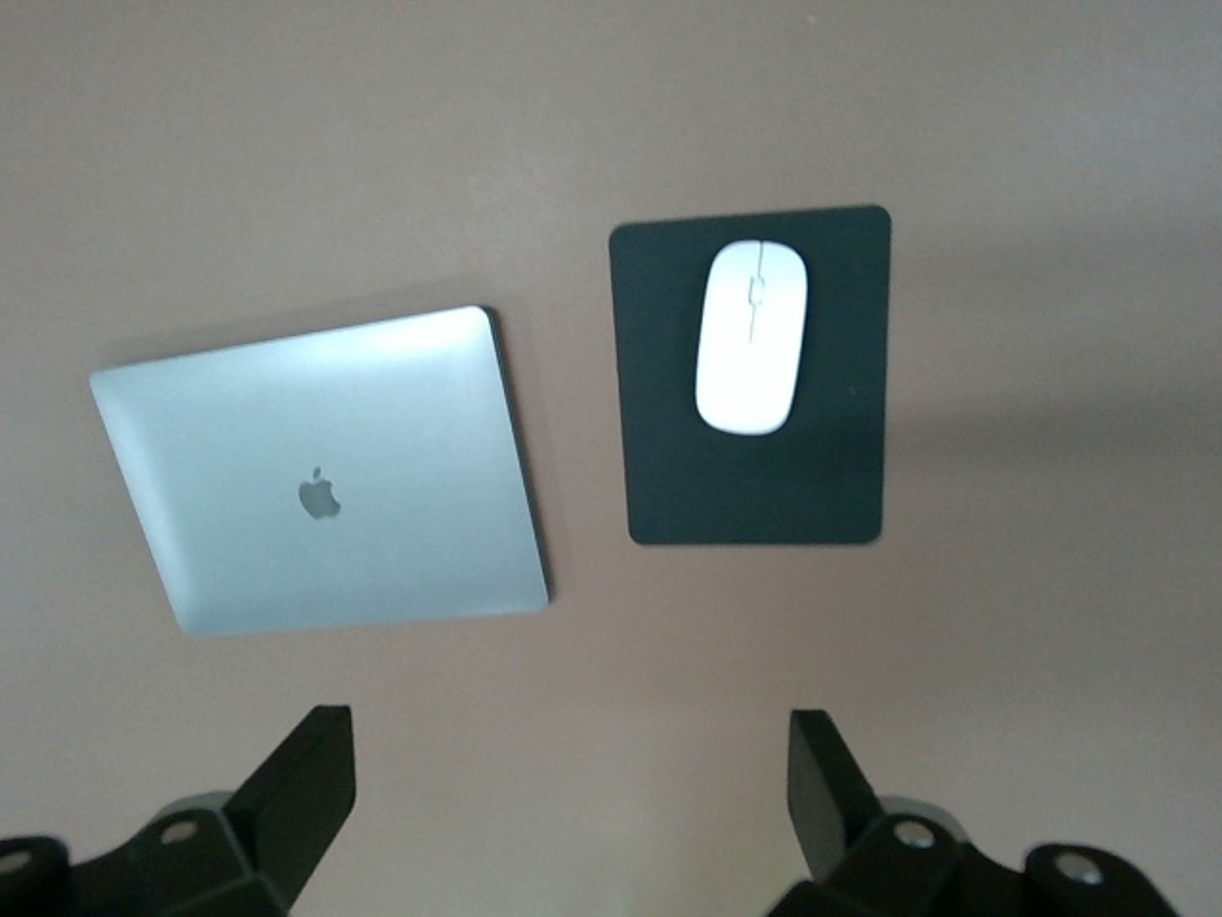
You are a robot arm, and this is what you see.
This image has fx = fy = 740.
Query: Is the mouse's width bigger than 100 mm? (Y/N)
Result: N
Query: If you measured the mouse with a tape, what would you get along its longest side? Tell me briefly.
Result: Tip to tip, the mouse measures about 114 mm.
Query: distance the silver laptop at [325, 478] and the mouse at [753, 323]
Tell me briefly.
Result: The Euclidean distance from the silver laptop at [325, 478] to the mouse at [753, 323] measures 310 mm.
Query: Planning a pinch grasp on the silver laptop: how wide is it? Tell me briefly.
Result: Side to side, the width of the silver laptop is about 212 mm.
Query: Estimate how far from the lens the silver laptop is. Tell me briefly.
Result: In this image, the depth of the silver laptop is roughly 516 mm.
